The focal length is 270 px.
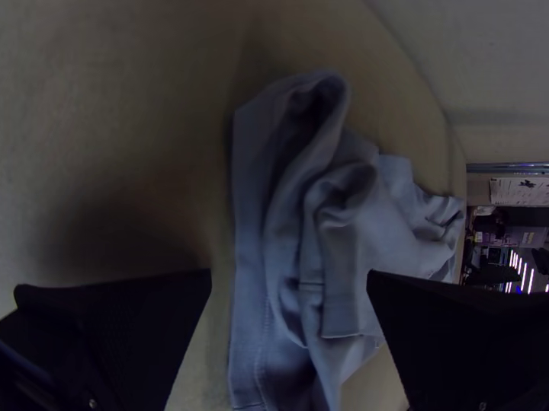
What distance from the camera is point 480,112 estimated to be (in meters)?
0.45

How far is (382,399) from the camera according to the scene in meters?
0.31

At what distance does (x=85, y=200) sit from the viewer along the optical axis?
0.272 feet

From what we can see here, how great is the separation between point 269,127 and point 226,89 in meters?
0.03

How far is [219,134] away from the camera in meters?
0.12

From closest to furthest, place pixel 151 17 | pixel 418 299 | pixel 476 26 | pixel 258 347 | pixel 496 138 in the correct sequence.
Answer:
pixel 418 299 → pixel 151 17 → pixel 258 347 → pixel 476 26 → pixel 496 138

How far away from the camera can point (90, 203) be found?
0.277 ft

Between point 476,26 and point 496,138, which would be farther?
point 496,138

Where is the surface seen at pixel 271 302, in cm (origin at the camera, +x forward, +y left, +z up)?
(13.1, 0.2, -5.1)

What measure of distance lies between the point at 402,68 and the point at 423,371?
1.306 ft

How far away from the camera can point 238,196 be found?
0.13 m

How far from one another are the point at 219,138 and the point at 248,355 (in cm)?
11.8

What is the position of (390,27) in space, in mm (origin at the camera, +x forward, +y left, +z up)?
(290, -163, 262)

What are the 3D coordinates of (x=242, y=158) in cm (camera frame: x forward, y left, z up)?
(12.6, 1.6, 2.3)

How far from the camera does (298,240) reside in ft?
0.43

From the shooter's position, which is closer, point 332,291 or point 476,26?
point 332,291

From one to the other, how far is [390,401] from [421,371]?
0.44m

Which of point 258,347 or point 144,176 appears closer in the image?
point 144,176

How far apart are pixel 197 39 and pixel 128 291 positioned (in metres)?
0.12

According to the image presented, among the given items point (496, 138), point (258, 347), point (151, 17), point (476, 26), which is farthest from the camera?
point (496, 138)

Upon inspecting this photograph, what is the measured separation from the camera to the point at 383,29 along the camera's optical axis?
0.28 m

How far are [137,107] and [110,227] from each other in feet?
0.17

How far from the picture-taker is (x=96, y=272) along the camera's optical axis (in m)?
0.09
